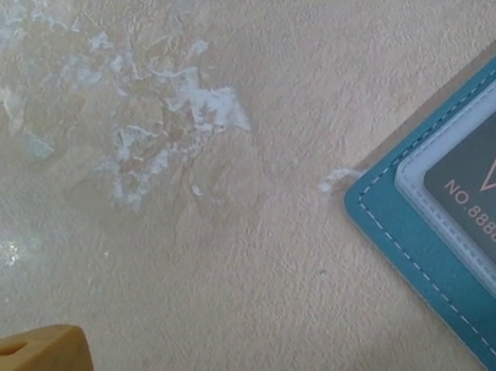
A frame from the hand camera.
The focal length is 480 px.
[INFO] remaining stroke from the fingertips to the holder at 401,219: 2.4 cm
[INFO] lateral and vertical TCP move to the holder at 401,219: right: 1.8 cm and up: 1.3 cm
